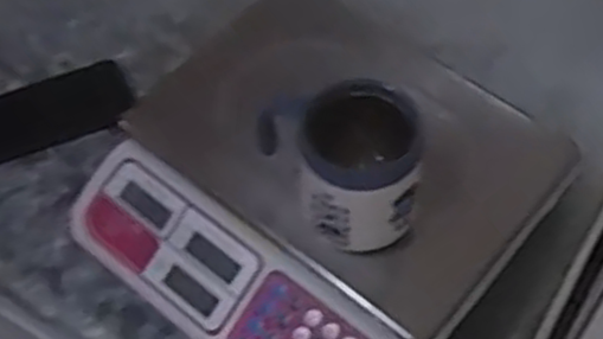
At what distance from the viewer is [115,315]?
2.640ft

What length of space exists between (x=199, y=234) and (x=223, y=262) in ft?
0.104

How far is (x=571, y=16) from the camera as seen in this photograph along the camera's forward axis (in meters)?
0.986

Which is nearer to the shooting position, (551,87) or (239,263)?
(239,263)

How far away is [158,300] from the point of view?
76.0cm

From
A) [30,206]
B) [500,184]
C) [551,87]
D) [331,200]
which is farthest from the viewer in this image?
[551,87]

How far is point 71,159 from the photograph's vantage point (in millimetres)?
897

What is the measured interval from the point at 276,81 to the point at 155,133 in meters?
0.122

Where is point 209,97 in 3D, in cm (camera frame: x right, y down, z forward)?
(-8.4, -6.5, 80.1)

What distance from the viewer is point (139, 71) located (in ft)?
3.180

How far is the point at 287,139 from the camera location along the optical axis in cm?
68.0

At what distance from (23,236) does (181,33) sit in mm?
297

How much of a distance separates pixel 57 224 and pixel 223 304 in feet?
0.715

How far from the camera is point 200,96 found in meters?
0.802

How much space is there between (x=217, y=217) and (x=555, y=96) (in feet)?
1.461

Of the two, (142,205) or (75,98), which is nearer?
(142,205)

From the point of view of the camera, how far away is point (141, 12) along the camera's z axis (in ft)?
3.453

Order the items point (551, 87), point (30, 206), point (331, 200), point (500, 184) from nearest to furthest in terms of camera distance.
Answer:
point (331, 200) → point (500, 184) → point (30, 206) → point (551, 87)

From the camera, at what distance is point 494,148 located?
2.394 feet

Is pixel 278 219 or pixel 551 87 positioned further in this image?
pixel 551 87

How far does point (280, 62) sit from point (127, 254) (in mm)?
214

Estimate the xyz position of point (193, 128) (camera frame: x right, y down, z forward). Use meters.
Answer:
(-0.097, -0.037, 0.801)

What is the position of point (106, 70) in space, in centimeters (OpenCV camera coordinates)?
(-21.4, -10.9, 97.5)
